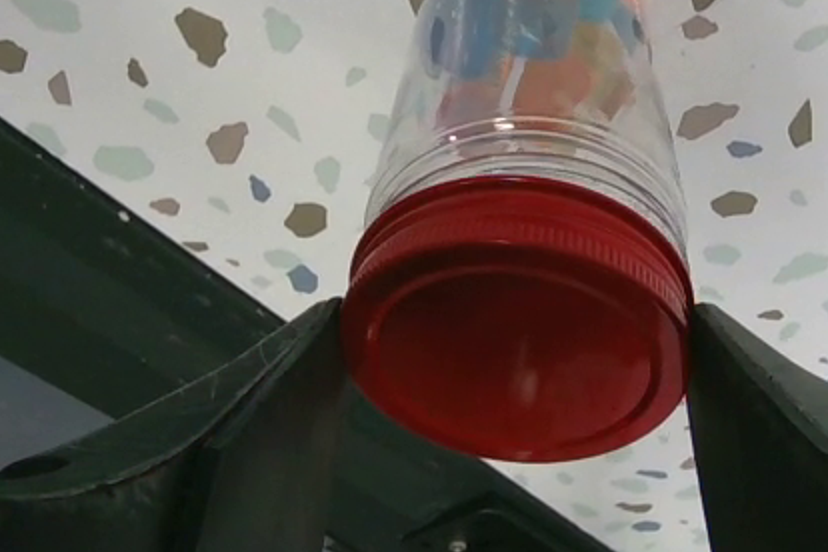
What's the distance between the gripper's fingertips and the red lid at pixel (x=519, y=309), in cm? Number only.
0.5
